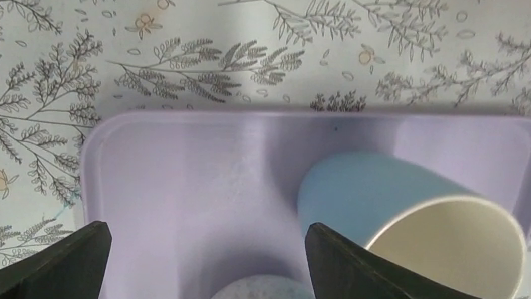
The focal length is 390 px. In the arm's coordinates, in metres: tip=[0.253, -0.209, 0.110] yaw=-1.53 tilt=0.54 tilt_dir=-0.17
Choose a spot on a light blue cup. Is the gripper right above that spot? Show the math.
Light blue cup: pixel (402, 211)
Spot straight below the gripper: (189, 156)
Error right in the image ≈ 0.076 m
Error up in the image ≈ 0.006 m, ignoring height (the point only appears below the landing spot because of the viewpoint)
Image right, in the arm's axes = (cos(yaw), sin(yaw)) = (cos(-1.53), sin(-1.53)) = (0.041, -0.999)
Image up, in the arm's axes = (-sin(yaw), cos(yaw)) = (0.999, 0.041)
Move = error right * image right + error up * image up = 0.076 * (0.041, -0.999) + 0.006 * (0.999, 0.041) = (0.009, -0.076) m
New position = tip + move = (0.253, -0.209) + (0.009, -0.076) = (0.262, -0.285) m
Distance to move = sqrt(0.009^2 + (-0.076)^2) = 0.077 m
Lined up (within 0.02 m)? 0.077 >= 0.02, so no
